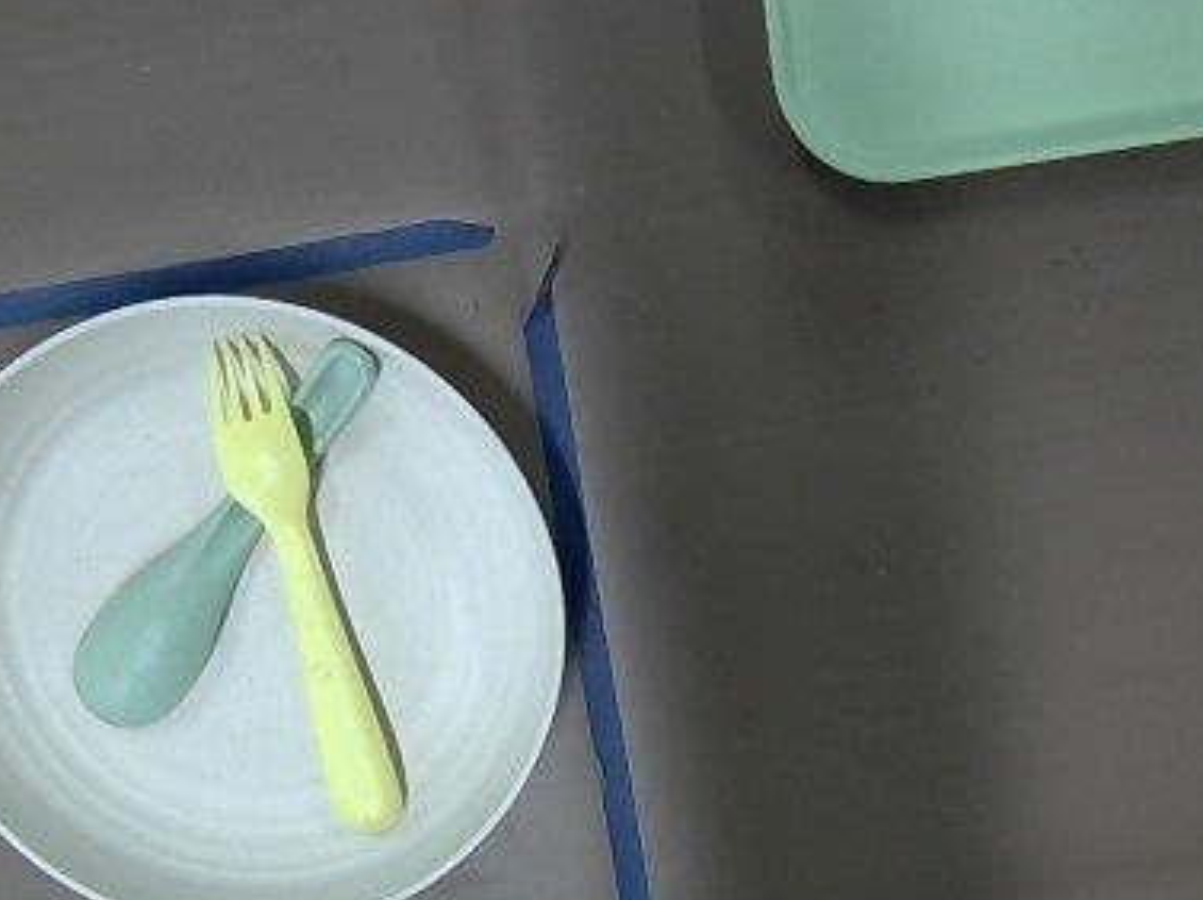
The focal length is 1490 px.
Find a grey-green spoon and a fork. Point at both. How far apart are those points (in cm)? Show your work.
Grey-green spoon: pixel (141, 655), depth ≈ 46.4 cm
Fork: pixel (269, 477), depth ≈ 44.5 cm
Gap in the image plane ≈ 7.0 cm
Depth gap = 46.4 - 44.5 = 1.9 cm
Total distance = √(gap in the image plane² + depth gap²) = √(7.0² + 1.9²) = 7.3 cm
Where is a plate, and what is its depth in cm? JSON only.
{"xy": [189, 821], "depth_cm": 49.4}
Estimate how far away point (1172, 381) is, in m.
0.456
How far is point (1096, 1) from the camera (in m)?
0.427
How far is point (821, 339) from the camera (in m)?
0.454
